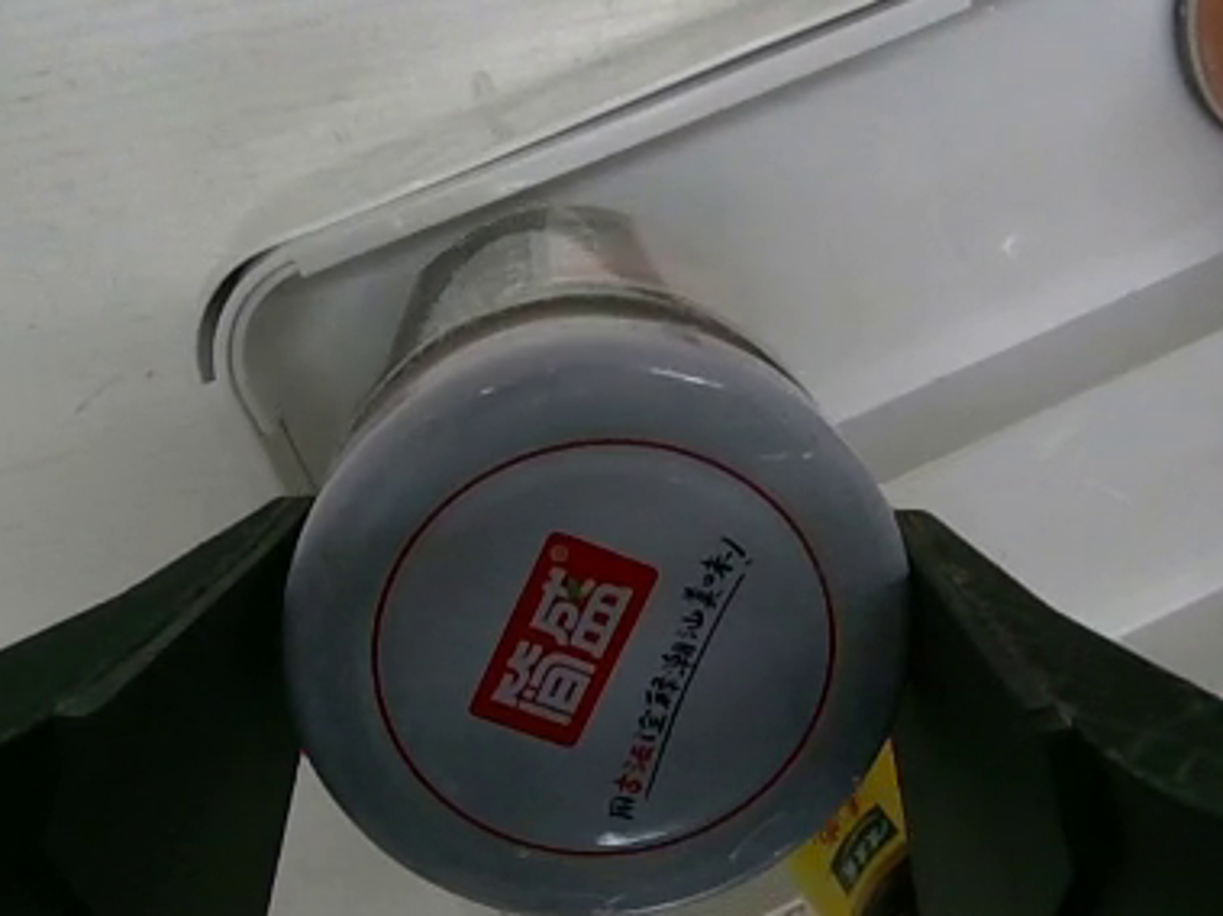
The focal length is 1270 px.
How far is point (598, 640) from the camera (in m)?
0.120
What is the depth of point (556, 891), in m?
0.126
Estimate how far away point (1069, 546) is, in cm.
28.8
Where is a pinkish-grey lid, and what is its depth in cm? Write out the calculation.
Pixel: (595, 604)
Edges: (285, 614), (905, 614)
Span in pixels = 905 - 285 = 620 px
Actual span ≈ 5.9 cm
Distance from the camera = focal length · actual span / span in pixels = 1270 · 5.9 / 620 = 12.1 cm
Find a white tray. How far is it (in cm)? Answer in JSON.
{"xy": [1069, 282], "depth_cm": 26.8}
